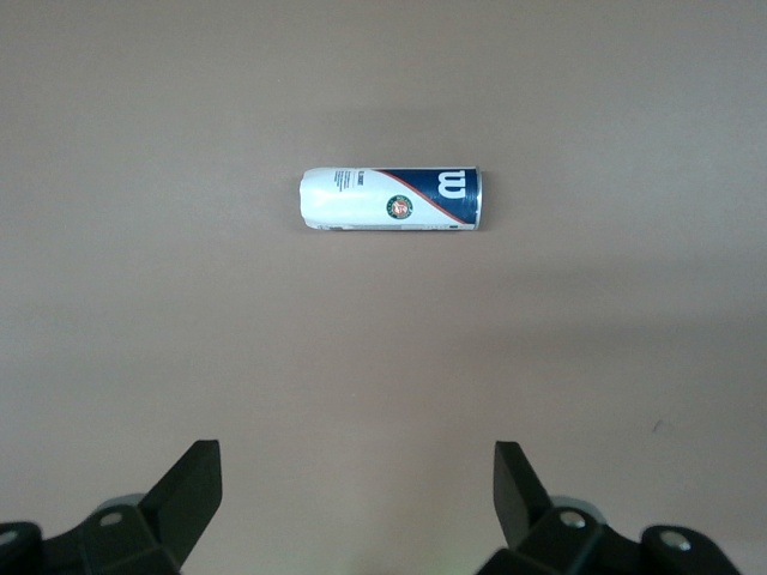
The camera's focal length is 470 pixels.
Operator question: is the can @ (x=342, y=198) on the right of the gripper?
No
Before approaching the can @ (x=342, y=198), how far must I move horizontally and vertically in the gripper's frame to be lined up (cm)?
left by 4.2, up by 13.8
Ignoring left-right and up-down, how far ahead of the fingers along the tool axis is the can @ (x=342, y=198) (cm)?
38.3
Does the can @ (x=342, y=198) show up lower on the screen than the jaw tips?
No
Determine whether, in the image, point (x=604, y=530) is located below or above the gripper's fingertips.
Below
